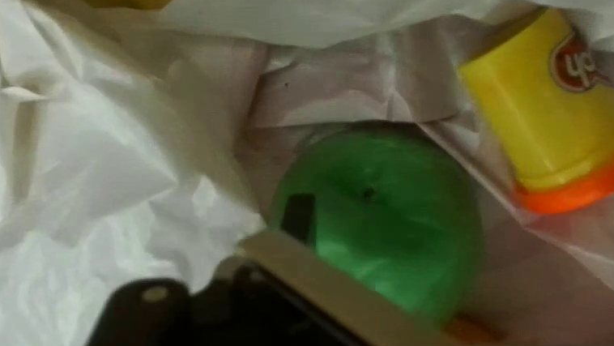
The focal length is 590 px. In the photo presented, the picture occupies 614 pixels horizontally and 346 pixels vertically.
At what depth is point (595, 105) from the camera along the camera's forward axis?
6.75 inches

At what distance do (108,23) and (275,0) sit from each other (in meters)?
0.068

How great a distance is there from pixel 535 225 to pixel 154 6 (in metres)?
0.181

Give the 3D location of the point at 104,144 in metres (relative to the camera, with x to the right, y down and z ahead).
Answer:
(-0.062, -0.009, 0.190)

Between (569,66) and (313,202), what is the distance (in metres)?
0.091

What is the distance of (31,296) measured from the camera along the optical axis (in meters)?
0.209

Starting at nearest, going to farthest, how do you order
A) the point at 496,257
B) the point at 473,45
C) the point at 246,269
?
the point at 246,269 < the point at 473,45 < the point at 496,257

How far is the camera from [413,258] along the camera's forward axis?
0.194 m

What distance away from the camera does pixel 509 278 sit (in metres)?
0.264

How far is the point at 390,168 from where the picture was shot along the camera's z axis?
0.677ft

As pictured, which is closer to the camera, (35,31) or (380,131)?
(35,31)

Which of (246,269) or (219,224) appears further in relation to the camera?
(219,224)

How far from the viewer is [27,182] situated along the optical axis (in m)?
0.207

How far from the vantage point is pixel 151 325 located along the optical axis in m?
0.099

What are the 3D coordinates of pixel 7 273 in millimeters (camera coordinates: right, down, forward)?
(-99, 33, 212)

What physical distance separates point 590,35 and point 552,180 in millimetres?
48

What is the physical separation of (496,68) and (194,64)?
0.104 metres

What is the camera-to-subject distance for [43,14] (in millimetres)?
172

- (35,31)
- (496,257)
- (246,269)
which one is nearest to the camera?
(246,269)

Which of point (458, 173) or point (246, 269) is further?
point (458, 173)

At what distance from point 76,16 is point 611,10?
0.526 ft

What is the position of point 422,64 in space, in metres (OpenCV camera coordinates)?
(0.041, -0.039, 0.206)

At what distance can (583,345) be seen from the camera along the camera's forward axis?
26.9cm
